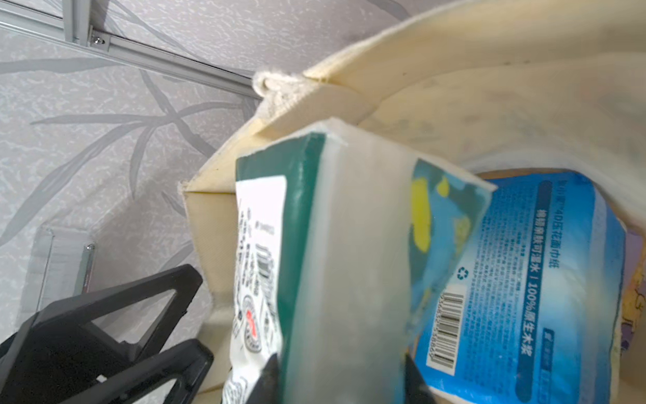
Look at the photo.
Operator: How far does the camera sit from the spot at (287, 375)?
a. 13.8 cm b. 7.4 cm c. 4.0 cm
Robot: b
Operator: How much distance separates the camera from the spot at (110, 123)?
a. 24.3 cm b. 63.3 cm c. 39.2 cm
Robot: b
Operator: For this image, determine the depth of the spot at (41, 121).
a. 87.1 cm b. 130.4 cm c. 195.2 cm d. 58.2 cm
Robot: d
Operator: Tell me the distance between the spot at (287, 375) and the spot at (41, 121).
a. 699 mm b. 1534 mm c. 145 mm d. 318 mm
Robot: a
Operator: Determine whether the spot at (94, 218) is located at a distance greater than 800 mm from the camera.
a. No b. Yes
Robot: a
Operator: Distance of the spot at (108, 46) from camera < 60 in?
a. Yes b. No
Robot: a
